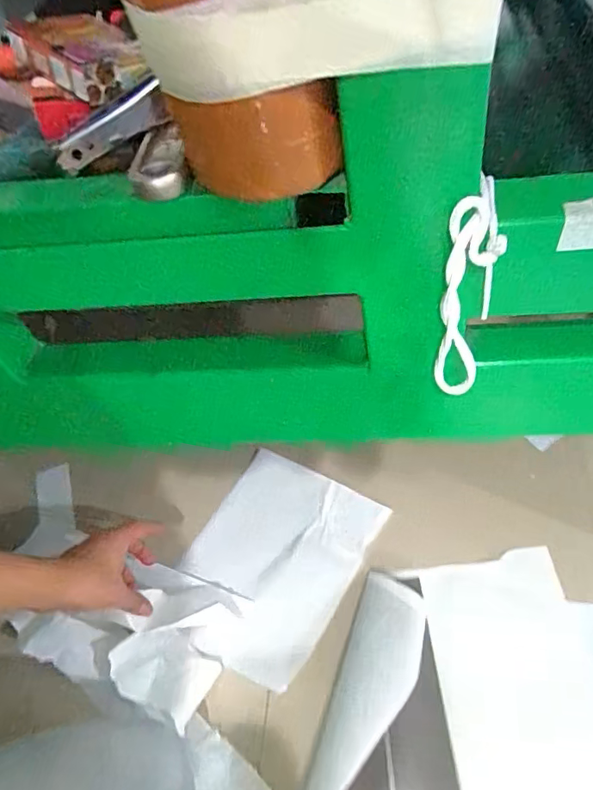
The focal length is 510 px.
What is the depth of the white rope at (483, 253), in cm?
26.3
